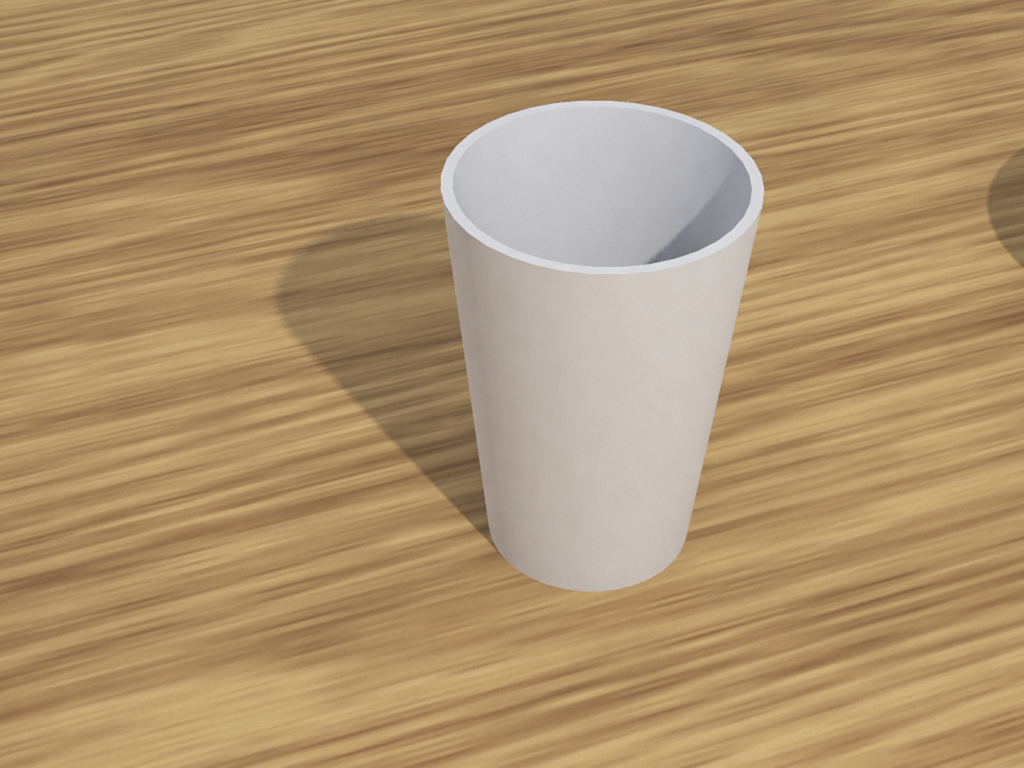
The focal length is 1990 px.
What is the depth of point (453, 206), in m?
0.49
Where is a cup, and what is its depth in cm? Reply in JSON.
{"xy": [596, 342], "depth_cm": 48.5}
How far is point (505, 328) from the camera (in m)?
0.49
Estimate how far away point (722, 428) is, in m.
0.61
